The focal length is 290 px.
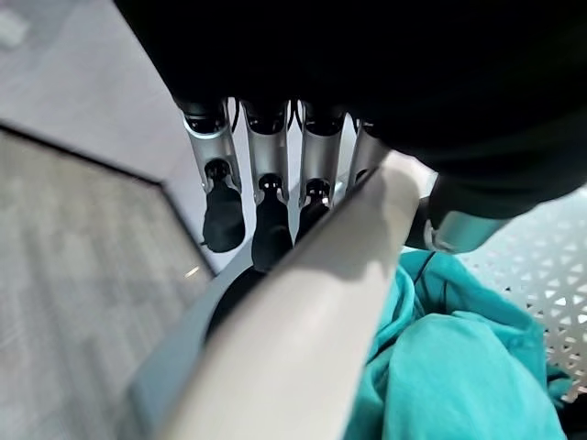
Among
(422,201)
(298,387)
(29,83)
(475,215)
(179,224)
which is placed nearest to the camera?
(298,387)

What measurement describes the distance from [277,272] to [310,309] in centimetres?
1.4

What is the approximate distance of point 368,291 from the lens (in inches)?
3.19

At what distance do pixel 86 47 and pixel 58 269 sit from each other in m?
0.806

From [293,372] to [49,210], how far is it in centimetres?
118.5

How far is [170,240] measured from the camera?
49.77 inches

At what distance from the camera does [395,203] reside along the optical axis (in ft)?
0.331

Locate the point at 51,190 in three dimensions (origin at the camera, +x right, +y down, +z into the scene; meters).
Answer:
(-0.863, -0.163, 0.998)

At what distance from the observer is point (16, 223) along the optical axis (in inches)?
31.75

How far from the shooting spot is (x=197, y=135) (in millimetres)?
109

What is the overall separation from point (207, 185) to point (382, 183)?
7.1 cm

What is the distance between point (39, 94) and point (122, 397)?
43.21 inches

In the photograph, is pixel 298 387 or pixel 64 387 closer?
pixel 298 387

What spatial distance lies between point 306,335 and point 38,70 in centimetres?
142.3

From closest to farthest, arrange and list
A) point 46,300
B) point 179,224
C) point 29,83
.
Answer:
point 46,300 → point 29,83 → point 179,224

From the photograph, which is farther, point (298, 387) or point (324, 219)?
point (324, 219)

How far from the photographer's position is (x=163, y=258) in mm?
1137

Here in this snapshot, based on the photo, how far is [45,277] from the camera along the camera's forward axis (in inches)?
29.52

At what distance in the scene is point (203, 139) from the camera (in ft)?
0.361

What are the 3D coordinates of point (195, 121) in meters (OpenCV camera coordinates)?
(-0.037, -0.041, 0.101)

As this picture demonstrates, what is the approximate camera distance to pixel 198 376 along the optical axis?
0.061 metres

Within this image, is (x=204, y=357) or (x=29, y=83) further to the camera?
(x=29, y=83)

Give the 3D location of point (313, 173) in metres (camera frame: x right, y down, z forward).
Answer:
(0.006, -0.027, 0.123)
